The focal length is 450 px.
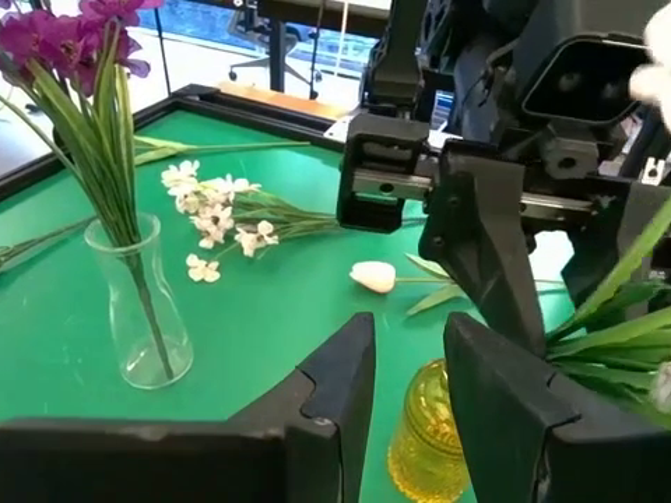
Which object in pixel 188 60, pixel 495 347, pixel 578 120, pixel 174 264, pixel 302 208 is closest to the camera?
pixel 495 347

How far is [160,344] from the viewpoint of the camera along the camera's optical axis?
36.9cm

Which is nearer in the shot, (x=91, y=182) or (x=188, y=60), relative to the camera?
(x=91, y=182)

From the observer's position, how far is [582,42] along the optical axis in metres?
0.15

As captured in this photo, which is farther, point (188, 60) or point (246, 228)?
point (188, 60)

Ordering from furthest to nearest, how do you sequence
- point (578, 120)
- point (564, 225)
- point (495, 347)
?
point (564, 225) → point (578, 120) → point (495, 347)

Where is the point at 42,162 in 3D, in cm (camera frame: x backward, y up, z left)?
(-63.1, 12.1, 39.9)

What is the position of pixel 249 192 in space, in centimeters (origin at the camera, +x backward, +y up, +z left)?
(-55.9, 7.2, 10.4)

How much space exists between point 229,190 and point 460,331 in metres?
0.50

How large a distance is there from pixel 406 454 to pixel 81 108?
0.30 meters

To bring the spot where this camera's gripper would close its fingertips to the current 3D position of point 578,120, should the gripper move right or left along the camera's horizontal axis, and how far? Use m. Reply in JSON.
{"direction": "right", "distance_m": 0.081}

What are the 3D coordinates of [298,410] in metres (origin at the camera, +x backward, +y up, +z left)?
(-0.062, -0.022, 0.005)

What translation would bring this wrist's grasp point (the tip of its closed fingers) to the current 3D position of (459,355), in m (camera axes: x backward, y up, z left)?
(0.028, 0.001, -0.008)

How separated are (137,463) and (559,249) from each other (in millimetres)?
665

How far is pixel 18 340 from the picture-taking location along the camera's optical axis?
418 mm

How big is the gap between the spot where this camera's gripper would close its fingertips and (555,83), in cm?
11.9

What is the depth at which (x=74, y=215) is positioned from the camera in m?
0.57

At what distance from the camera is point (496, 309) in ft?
0.58

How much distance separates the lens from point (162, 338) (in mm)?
368

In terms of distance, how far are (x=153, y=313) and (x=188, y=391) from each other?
8.4 cm

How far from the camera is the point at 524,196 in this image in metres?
0.20

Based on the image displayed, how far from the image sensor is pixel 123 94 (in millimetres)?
278

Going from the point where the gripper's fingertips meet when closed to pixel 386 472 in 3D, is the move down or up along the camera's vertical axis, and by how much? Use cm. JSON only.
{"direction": "down", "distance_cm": 15.6}

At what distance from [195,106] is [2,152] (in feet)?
7.35

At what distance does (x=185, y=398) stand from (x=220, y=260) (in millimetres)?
180

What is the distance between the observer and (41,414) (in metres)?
0.36

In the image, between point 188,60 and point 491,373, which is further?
point 188,60
